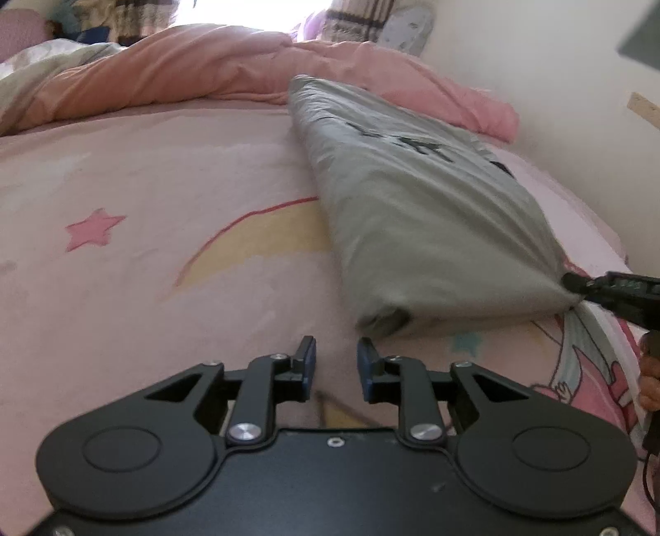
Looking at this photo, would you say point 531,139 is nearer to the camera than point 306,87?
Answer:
no
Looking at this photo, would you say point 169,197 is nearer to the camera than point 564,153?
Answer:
yes
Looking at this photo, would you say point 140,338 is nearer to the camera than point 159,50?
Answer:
yes
